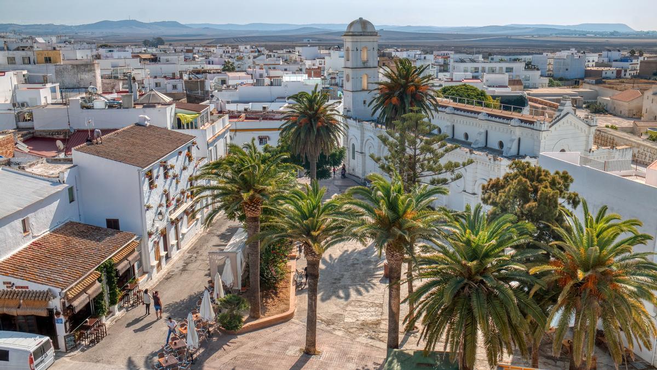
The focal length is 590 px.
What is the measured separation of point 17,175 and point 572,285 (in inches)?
822

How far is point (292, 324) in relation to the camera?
24172mm

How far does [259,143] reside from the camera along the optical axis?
5275 cm

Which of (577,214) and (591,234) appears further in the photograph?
(577,214)

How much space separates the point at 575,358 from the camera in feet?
54.5

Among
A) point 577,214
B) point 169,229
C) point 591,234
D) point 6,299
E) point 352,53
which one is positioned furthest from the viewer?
point 352,53

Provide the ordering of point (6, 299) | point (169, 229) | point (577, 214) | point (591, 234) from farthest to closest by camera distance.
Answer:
point (169, 229) > point (577, 214) > point (6, 299) > point (591, 234)

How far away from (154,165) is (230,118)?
26932 mm

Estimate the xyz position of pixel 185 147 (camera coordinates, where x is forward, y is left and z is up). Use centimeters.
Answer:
(3281, 794, 210)

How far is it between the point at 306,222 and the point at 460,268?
5.79 meters

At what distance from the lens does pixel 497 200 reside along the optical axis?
21.6 m

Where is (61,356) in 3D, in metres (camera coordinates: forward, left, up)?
(20.84, 9.43, -6.02)

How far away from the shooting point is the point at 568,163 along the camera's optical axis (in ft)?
82.0

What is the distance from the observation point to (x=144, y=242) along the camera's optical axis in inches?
1073

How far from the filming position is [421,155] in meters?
41.5

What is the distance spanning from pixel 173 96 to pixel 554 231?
4762 centimetres

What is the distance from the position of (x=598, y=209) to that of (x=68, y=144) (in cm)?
2819

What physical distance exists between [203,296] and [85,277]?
4367 mm

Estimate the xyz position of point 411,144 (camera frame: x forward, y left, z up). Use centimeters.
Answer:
(3238, -457, 222)

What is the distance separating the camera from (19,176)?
23.8m

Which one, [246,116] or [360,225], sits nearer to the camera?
[360,225]

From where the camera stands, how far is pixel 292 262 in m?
30.8

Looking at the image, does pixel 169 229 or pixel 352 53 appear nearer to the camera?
pixel 169 229
